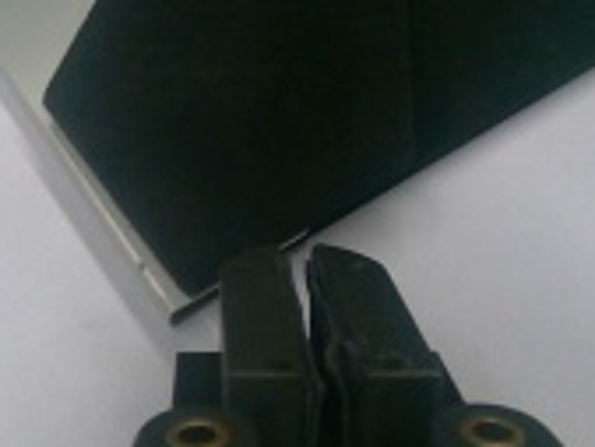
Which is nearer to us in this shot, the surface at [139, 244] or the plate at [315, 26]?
The surface at [139, 244] is nearer.
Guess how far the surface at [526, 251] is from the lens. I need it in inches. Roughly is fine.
That's 6 in.
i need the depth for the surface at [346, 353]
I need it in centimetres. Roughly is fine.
It's about 8 cm away.
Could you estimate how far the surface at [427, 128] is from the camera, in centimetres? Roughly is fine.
About 15 cm.
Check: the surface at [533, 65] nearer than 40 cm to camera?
yes
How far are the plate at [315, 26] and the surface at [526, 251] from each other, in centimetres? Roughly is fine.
Best guess: 6 cm.
